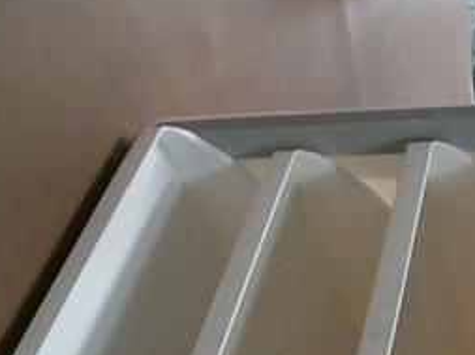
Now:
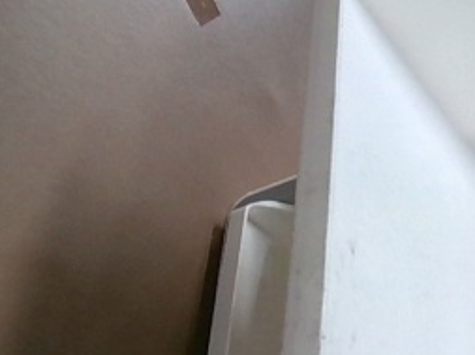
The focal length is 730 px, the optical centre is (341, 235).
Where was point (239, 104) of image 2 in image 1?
[172, 31]
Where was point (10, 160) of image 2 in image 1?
out of view
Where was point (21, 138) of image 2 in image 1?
out of view
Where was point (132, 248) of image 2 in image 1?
out of view
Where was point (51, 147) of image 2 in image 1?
out of view
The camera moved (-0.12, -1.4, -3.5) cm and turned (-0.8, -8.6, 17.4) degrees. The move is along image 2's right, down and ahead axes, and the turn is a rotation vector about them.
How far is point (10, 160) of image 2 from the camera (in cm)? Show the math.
Match in image 1: out of view, so can't triangulate
Depth: about 29.4 cm
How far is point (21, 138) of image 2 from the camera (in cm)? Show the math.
Match in image 1: out of view, so can't triangulate
Depth: about 30.1 cm
